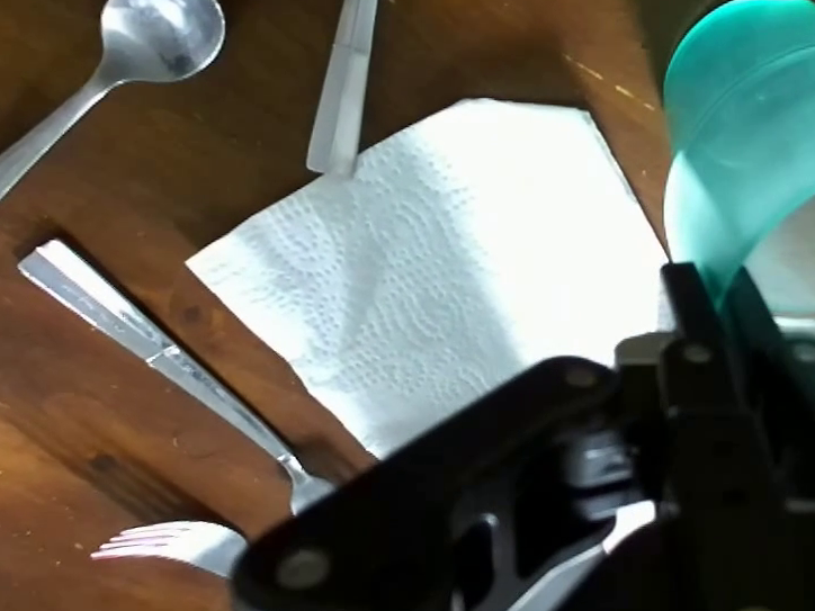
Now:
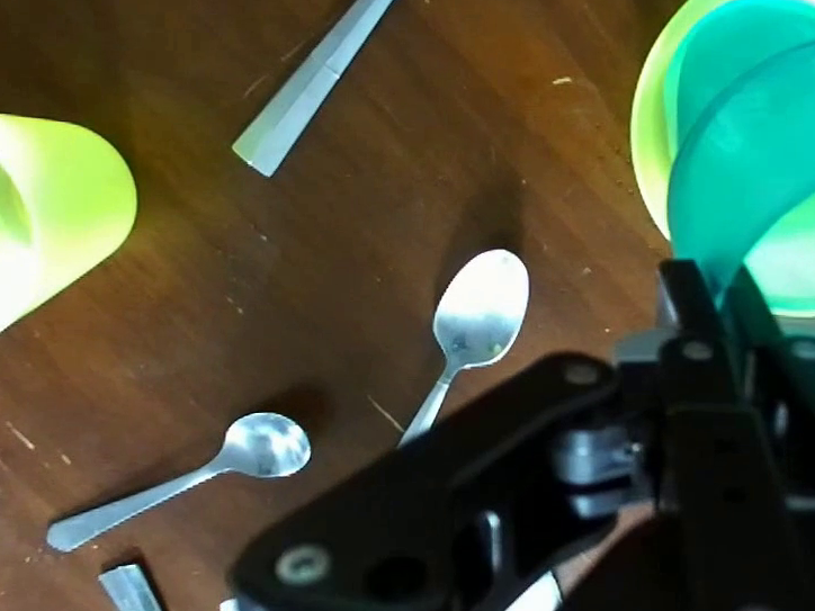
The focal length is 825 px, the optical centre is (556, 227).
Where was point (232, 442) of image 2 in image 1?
[112, 33]
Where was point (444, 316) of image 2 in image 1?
out of view
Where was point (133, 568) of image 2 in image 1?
[57, 246]
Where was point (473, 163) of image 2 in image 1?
out of view
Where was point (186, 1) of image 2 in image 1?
out of view
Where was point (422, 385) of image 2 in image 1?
out of view
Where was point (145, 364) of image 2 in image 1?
out of view
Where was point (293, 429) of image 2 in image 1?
out of view
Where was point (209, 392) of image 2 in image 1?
out of view
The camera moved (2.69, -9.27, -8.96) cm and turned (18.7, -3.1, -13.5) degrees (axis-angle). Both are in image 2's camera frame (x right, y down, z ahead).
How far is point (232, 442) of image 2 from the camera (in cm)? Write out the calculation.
In image 1: (112, 33)
Lens distortion: small
Without the rotation = (112, 33) rotated by (-18.7, 3.1, 13.5) degrees = (207, 218)
Shift in y = 218 - 442 = -224 px
Pixels from centre = 218 - 227 = -9 px
Depth = (focal length * move down - pixels from centre * move ahead) / shift = (825 * (-9.27) - (-9) * (-8.96)) / (-224) = (-7647.75 - 80.64) / (-224) = -7728.39 / (-224) = 34.5 cm
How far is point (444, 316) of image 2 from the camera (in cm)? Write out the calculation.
In image 1: out of view, so can't triangulate
Depth by eye ≈ 33.6 cm
